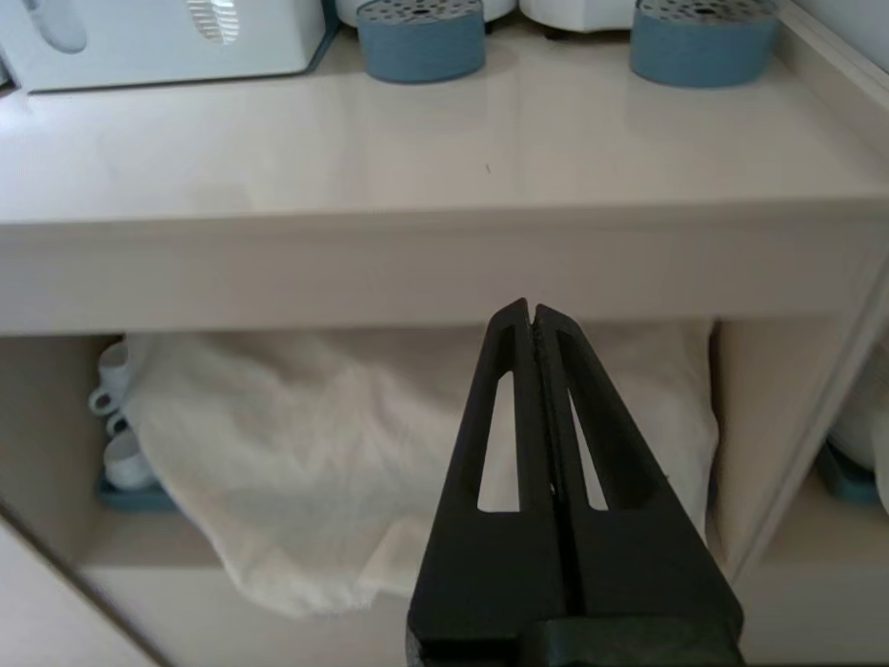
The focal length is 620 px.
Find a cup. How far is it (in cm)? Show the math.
Position in the image: (128, 468)
Opposite edges: (112, 439), (136, 489)
Span in pixels = sqrt((136 - 112)**2 + (489 - 439)**2) = 55 px
Real span ~ 7.1 cm
Distance = focal length * real span / span in pixels = 620 * 7.1 / 55 = 80.0 cm
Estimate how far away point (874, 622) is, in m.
0.806
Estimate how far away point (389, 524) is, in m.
0.758
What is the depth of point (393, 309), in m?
0.459
